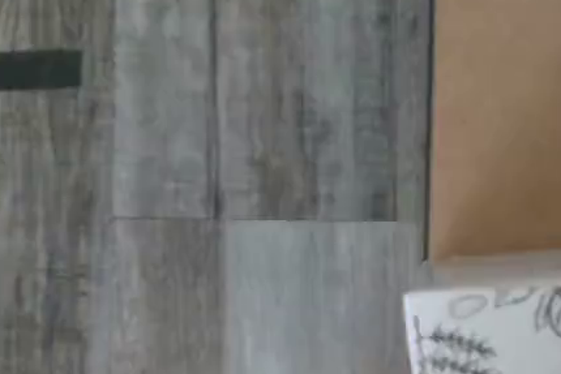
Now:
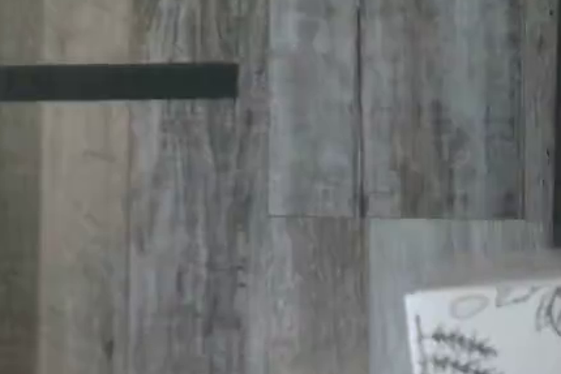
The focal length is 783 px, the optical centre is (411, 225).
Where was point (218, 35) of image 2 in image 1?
[61, 20]
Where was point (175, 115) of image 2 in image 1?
[15, 108]
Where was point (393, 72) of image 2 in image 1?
[251, 57]
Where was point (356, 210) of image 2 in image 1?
[210, 211]
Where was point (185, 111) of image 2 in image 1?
[26, 103]
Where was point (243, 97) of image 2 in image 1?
[86, 86]
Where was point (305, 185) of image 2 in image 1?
[154, 183]
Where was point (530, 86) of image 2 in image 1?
[402, 73]
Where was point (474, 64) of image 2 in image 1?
[340, 48]
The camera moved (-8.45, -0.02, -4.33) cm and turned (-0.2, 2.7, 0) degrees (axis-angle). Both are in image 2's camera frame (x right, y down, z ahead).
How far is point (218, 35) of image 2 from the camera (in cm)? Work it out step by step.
Same point in image 1: (61, 20)
Lens distortion: small
With the camera's turn undone = (61, 20) rotated by (0.2, -2.7, 0) degrees = (15, 12)
Parallax in x = 15 - 218 = -203 px
Pixels from centre = 15 - 411 = -396 px
Depth = (focal length * move right - pixels from centre * move ahead) / parallax = (783 * (-8.45) - (-396) * (-4.33)) / (-203) = (-6616.35 - 1714.68) / (-203) = -8331.03 / (-203) = 41.0 cm
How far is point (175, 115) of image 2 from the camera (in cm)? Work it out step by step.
Same point in image 1: (15, 108)
Lens distortion: small
With the camera's turn undone = (15, 108) rotated by (0.2, -2.7, 0) degrees = (-33, 102)
Parallax in x = -33 - 175 = -208 px
Pixels from centre = -33 - 411 = -444 px
Depth = (focal length * move right - pixels from centre * move ahead) / parallax = (783 * (-8.45) - (-444) * (-4.33)) / (-208) = (-6616.35 - 1922.52) / (-208) = -8538.87 / (-208) = 41.1 cm
